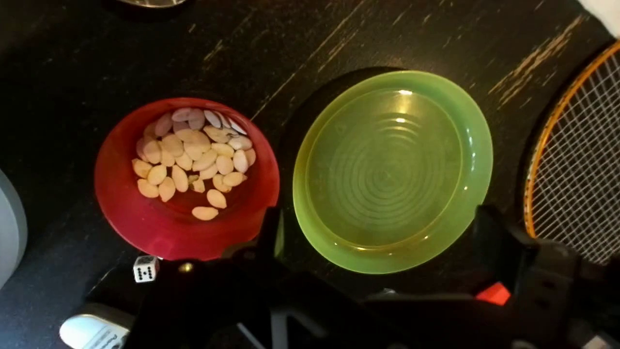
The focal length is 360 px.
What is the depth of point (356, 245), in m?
0.34
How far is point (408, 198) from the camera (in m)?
0.34
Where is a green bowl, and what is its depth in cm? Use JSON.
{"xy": [387, 175], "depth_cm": 32.4}
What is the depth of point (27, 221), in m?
0.27
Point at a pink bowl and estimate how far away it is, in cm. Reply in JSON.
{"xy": [165, 237], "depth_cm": 28.3}
